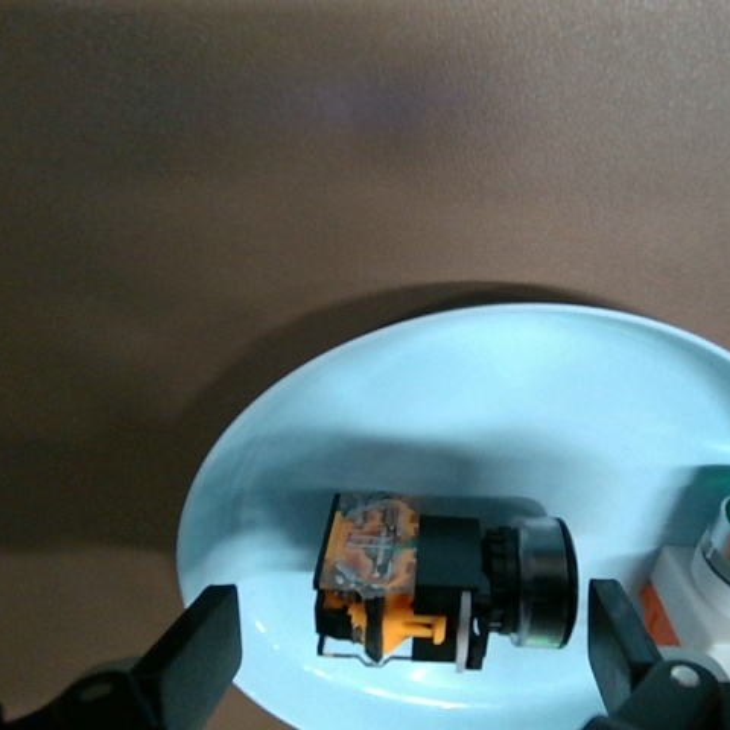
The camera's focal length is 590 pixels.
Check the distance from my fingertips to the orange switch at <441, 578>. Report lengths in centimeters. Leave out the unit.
2.0
